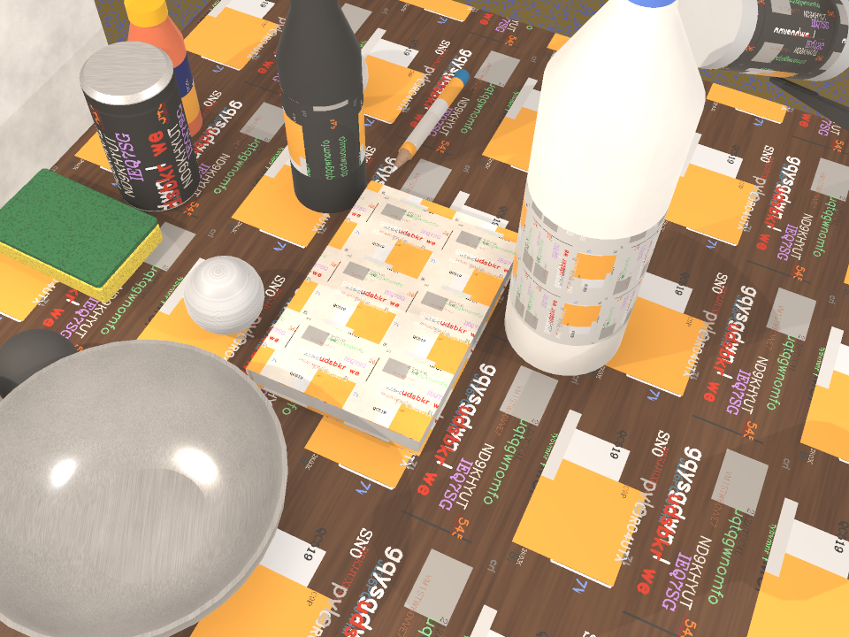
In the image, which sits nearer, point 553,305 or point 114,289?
point 553,305

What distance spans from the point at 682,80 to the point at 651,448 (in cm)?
27.0

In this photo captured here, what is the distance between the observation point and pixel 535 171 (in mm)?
553

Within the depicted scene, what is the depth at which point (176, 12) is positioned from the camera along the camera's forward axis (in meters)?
1.972

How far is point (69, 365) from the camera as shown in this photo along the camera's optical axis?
0.599m

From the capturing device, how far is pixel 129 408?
0.630 metres

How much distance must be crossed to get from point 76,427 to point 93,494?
0.045 metres

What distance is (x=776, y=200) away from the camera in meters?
0.782

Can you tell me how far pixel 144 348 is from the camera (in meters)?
0.607

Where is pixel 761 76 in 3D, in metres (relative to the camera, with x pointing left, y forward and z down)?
(-0.676, 1.898, -0.485)

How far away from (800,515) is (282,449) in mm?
342

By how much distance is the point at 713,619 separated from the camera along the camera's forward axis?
585 millimetres

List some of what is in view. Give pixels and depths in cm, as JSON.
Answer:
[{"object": "ball", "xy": [224, 295], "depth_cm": 65.3}, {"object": "sponge", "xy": [76, 234], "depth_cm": 71.3}]

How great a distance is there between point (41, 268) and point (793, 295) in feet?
1.881

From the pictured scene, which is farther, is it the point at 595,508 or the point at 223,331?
the point at 223,331

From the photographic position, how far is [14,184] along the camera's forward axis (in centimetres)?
116.9

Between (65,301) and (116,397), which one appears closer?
(116,397)

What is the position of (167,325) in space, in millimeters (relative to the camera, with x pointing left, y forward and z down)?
(190, 700, 5)
